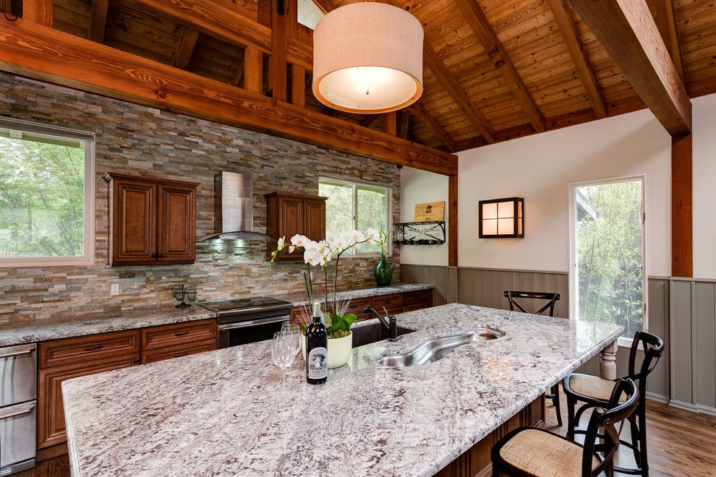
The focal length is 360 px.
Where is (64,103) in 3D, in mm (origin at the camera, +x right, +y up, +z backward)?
(-2517, 1158, -3049)

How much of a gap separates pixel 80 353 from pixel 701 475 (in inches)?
168

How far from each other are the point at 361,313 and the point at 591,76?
138 inches

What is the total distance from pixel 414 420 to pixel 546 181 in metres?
3.89

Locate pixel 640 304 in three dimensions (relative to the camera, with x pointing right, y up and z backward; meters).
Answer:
(2.82, -0.66, -3.55)

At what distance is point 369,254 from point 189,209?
280 cm

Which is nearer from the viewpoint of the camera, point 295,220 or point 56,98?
point 56,98

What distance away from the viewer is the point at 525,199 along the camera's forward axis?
4402mm

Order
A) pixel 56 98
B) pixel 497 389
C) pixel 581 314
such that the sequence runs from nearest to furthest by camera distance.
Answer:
pixel 497 389 → pixel 56 98 → pixel 581 314

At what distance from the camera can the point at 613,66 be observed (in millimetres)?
3436

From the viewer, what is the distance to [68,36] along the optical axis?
85.0 inches

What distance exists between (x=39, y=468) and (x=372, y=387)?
2595mm

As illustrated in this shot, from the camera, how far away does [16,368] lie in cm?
235

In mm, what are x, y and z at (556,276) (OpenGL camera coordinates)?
(2295, -439, -4105)

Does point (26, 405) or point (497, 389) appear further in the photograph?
point (26, 405)

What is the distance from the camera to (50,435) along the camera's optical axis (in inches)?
97.0

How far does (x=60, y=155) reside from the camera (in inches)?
123

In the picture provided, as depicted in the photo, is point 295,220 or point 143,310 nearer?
point 143,310

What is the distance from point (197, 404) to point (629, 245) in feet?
13.6

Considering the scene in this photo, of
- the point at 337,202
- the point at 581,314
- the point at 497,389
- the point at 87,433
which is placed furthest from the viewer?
the point at 337,202

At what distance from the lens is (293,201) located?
4223 millimetres

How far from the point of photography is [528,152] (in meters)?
4.39

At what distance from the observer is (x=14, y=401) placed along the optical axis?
234cm
